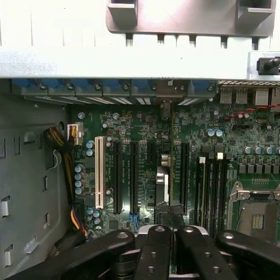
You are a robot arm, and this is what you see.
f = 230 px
Relative to the camera, the spot at [257, 183] sits at a depth of 27.4 cm.
The depth of the spot at [223, 108] is 26.9 cm.
The spot at [253, 211] appears at a camera distance of 27.6 cm.
The distance from the empty CPU socket at [258, 215] to the gpu at [166, 169] is 14.9 cm.
Going straight from the spot at [114, 179] to the spot at [257, 183] covers 17.7 cm.
The depth of the spot at [114, 179] minus the depth of the gpu at [166, 169] comes out to 6.0 cm.
Between the spot at [212, 67] and the empty CPU socket at [258, 215], the object deeper in the scene is the empty CPU socket at [258, 215].
